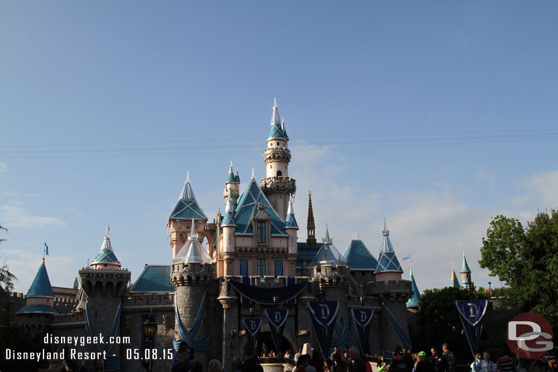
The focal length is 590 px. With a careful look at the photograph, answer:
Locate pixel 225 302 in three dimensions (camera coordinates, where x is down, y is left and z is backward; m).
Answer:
(8.02, 3.67, -40.81)

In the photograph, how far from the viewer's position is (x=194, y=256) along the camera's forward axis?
139 ft

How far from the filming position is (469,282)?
88.1ft

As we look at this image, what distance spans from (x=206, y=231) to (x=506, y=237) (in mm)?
25961

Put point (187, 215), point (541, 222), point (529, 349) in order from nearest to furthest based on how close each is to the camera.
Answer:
point (529, 349)
point (541, 222)
point (187, 215)

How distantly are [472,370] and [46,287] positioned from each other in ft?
125

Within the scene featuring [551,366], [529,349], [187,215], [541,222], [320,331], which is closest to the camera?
[551,366]

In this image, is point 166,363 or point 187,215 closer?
point 166,363

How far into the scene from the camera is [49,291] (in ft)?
156

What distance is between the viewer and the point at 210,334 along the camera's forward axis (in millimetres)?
41250

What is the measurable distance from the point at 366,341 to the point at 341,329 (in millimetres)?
1996

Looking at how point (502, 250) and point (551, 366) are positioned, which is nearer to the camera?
point (551, 366)

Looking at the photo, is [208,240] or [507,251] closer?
[507,251]

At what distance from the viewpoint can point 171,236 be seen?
51344mm

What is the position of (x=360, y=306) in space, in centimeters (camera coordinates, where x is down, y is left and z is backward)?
(943, -635, -4606)

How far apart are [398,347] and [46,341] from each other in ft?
112

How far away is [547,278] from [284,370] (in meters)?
21.1

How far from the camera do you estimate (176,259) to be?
43.3 m

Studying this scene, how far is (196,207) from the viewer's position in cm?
5269

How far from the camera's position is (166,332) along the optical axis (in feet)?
136

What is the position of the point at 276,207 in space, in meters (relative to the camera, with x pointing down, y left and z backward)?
(2.01, 0.23, -55.81)

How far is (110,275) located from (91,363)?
88.8 ft

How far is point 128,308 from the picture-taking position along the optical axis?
42438 mm
